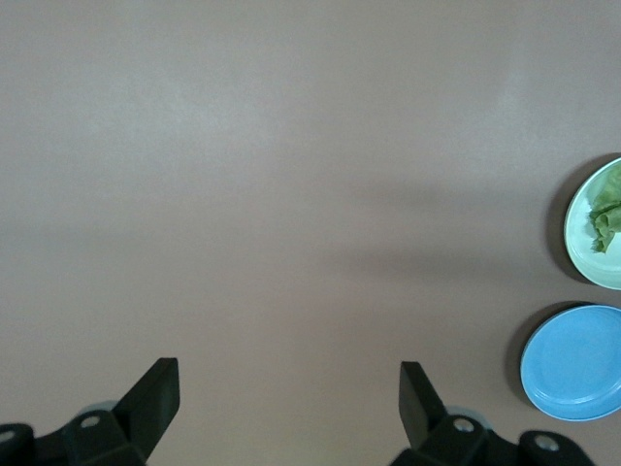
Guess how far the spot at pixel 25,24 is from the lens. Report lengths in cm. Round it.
About 50 cm.
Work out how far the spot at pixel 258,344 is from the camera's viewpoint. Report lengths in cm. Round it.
About 59 cm.
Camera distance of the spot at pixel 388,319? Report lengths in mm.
About 582 mm.
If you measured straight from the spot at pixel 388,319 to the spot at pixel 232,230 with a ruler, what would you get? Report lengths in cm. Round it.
About 27 cm.
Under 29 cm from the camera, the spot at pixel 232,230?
No.
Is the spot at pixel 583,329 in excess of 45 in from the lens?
No.
